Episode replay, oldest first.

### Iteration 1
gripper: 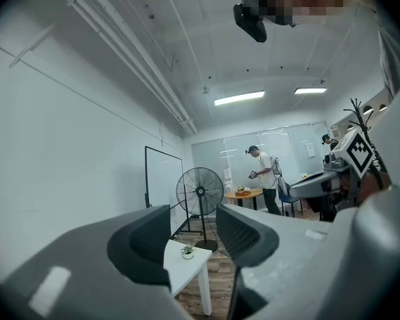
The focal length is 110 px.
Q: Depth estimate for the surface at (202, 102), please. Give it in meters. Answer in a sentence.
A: From where the picture was taken, the surface at (202, 102) is about 3.09 m away.

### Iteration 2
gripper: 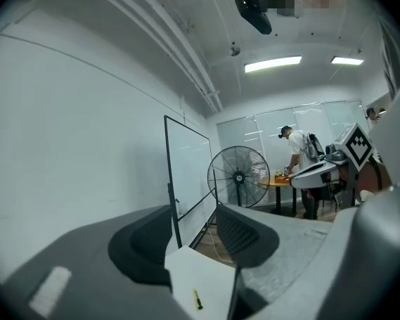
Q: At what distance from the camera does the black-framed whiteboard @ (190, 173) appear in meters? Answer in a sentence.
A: Measured from the camera, the black-framed whiteboard @ (190, 173) is 1.10 m away.

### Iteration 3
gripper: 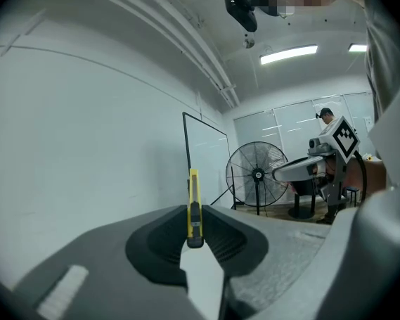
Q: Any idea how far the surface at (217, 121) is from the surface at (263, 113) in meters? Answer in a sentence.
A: In the real scene, the surface at (217, 121) and the surface at (263, 113) are separated by 1.20 m, point to point.
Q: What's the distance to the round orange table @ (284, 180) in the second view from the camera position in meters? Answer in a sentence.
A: The photo places the round orange table @ (284, 180) in the second view at a depth of 1.61 m.
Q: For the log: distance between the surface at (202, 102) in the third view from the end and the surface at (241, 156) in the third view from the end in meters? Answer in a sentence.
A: A string stretched from the surface at (202, 102) in the third view from the end to the surface at (241, 156) in the third view from the end would measure 2.04 m.
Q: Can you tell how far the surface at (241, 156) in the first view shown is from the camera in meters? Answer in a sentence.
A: By my estimate, the surface at (241, 156) in the first view shown is 3.03 m from the camera.
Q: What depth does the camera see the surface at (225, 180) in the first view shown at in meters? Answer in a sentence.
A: The camera is separated from the surface at (225, 180) in the first view shown by 3.04 m.
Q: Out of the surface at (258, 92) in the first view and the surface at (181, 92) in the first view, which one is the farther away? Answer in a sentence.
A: Of the surface at (258, 92) in the first view and the surface at (181, 92) in the first view, the one sitting further away is the surface at (181, 92) in the first view.
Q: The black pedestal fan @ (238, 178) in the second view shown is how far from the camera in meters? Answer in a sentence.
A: The depth of the black pedestal fan @ (238, 178) in the second view shown is 1.26 m.
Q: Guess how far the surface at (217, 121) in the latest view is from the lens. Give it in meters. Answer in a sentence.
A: From the lens, the surface at (217, 121) in the latest view is about 2.46 m away.
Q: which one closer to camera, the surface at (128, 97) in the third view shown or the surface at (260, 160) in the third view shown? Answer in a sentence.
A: Comparing the surface at (128, 97) in the third view shown and the surface at (260, 160) in the third view shown, the smaller distance from the camera belongs to the surface at (128, 97) in the third view shown.
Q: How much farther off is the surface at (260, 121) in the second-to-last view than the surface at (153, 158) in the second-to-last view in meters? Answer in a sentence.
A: The camera's distance to the surface at (260, 121) in the second-to-last view is greater than its distance to the surface at (153, 158) in the second-to-last view by 1.38 m.
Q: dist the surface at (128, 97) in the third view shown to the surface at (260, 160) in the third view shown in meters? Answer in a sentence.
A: Between the surface at (128, 97) in the third view shown and the surface at (260, 160) in the third view shown, the distance is 1.51 m.
